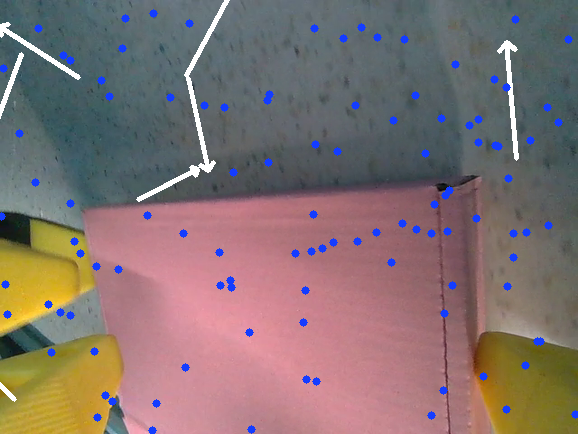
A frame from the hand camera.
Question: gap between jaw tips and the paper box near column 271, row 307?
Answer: 29 mm.

